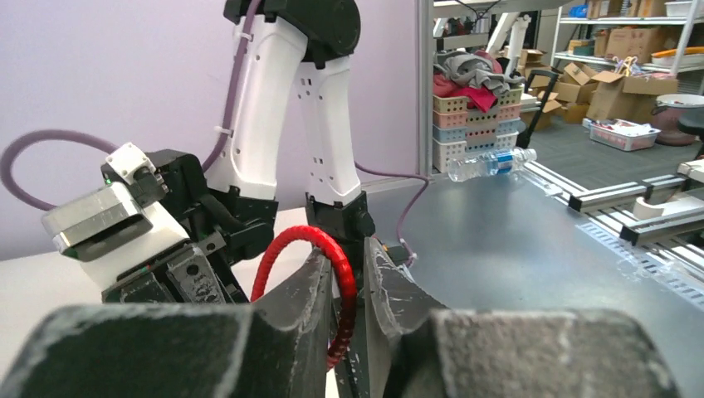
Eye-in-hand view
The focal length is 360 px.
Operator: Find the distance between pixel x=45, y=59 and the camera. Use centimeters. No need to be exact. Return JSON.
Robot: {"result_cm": 63}
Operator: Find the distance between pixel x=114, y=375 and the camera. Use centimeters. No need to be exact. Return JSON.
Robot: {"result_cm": 3}
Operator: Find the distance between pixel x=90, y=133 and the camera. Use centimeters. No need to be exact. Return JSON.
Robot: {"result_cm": 70}
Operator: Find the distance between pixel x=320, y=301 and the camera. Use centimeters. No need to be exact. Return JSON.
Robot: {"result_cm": 8}
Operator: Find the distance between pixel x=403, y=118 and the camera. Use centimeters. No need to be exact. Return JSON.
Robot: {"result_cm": 84}
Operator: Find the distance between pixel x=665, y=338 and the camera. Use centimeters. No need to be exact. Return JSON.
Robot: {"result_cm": 43}
